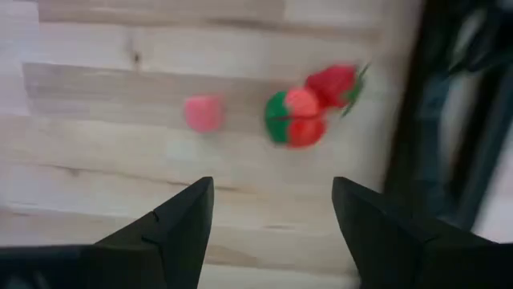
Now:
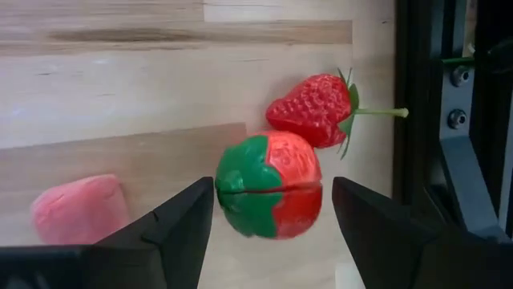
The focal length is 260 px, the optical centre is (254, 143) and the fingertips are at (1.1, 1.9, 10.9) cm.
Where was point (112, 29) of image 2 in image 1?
[236, 19]
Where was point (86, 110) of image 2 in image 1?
[214, 61]
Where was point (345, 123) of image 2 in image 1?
[348, 93]
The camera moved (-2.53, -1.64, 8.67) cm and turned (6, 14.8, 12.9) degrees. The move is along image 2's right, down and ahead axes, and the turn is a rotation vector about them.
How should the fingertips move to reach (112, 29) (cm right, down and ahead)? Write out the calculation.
Match in image 1: (236, 19)
Lens distortion: small
Without the rotation = (236, 19) rotated by (-6, -14.8, -12.9) degrees = (143, 59)
Disparity in x = 143 - 112 = 31 px
Pixels from centre = 143 - 254 = -111 px
Depth = (focal length * move right - pixels from centre * move ahead) / disparity = (260 * (-2.53) - (-111) * 8.67) / 31 = (-657.8 - (-962.37)) / 31 = 304.57 / 31 = 9.8 cm
Right of the camera = (x - centre x) * depth / focal length = (112 - 254) * 9.8 / 260 = -5.4 cm
Down from the camera = (y - centre y) * depth / focal length = (29 - 143) * 9.8 / 260 = -4.3 cm
From the fingertips = (right, down, depth) - fingertips = (-5.4, -4.3, 9.8) - (1.1, 1.9, 10.9) = (-6.5, -6.2, -1.1) cm
Would closing now pinch that exact spot? no
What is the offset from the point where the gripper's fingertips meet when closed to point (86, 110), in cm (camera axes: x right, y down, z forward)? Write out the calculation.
Match in image 1: (214, 61)
Lens distortion: small
Without the rotation = (214, 61) rotated by (-6, -14.8, -12.9) degrees = (127, 104)
Disparity in x = 127 - 86 = 41 px
Pixels from centre = 127 - 254 = -127 px
Depth = (focal length * move right - pixels from centre * move ahead) / disparity = (260 * (-2.53) - (-127) * 8.67) / 41 = (-657.8 - (-1101.09)) / 41 = 443.29 / 41 = 10.8 cm
Right of the camera = (x - centre x) * depth / focal length = (86 - 254) * 10.8 / 260 = -7.0 cm
Down from the camera = (y - centre y) * depth / focal length = (110 - 143) * 10.8 / 260 = -1.4 cm
From the fingertips = (right, down, depth) - fingertips = (-7.0, -1.4, 10.8) - (1.1, 1.9, 10.9) = (-8.1, -3.3, -0.1) cm
Would closing now pinch that exact spot? no
